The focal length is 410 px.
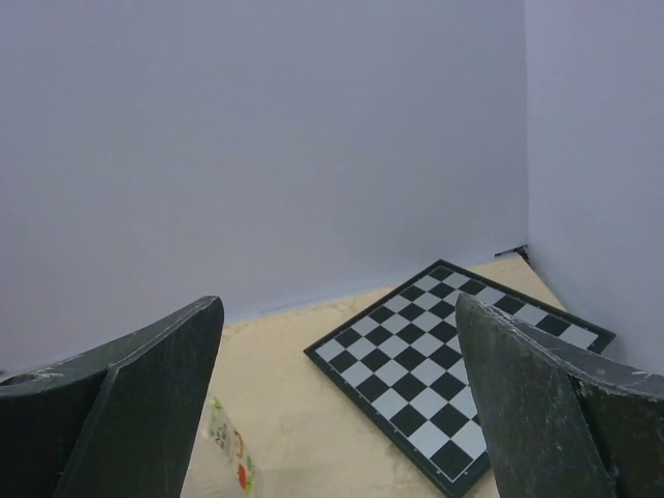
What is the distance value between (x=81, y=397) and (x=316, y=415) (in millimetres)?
538

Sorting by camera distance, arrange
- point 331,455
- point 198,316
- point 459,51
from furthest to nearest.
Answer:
point 459,51, point 331,455, point 198,316

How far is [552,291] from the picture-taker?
27.46 inches

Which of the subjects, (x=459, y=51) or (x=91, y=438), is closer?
(x=91, y=438)

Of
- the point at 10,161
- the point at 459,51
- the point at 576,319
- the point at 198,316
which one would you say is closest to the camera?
the point at 198,316

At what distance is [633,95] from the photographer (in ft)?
1.37

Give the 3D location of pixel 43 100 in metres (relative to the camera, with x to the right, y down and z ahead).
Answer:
(-0.452, -0.236, 0.613)

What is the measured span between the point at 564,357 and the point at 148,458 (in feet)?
0.32

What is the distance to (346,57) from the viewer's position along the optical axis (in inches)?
23.88

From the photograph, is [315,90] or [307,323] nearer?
[315,90]

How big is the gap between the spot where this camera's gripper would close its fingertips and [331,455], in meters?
0.43

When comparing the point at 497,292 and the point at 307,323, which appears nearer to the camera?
the point at 497,292

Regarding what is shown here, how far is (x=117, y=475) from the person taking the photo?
0.08 metres

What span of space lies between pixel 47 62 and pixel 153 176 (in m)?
0.21

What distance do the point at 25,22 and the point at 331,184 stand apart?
0.49 meters

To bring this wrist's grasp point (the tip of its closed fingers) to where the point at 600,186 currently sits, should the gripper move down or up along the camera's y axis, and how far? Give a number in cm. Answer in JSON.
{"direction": "up", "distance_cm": 10.5}

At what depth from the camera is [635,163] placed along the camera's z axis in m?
0.43

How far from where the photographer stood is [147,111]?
630mm

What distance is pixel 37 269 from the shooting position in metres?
0.76

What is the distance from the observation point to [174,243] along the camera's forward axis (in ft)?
2.45

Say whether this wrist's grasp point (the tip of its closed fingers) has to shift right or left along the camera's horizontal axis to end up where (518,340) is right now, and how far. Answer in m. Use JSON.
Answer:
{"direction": "right", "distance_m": 0.045}

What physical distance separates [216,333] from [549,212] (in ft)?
2.14

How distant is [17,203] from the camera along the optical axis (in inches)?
27.28

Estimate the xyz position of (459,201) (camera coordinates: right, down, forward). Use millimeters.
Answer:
(214, -96, 734)

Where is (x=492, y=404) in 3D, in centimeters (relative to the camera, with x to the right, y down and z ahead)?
(4.2, 4.1, 11.3)

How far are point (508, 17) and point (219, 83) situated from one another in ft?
1.44

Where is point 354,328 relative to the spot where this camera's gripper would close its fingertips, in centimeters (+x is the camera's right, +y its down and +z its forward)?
(2.5, 10.2, 52.1)
